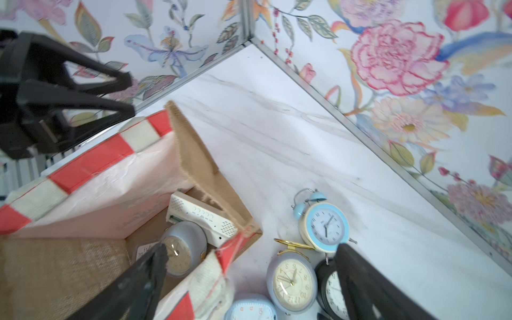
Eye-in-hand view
What distance is the pale blue round alarm clock at (251,307) from the robot's fingertips?
A) 172 mm B) 764 mm C) 464 mm D) 282 mm
Answer: D
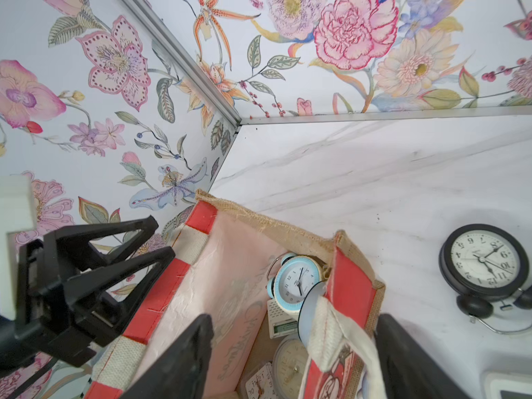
What distance is the bag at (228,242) from the robot's fingertips?
A) 941 mm B) 215 mm C) 576 mm D) 352 mm
Answer: B
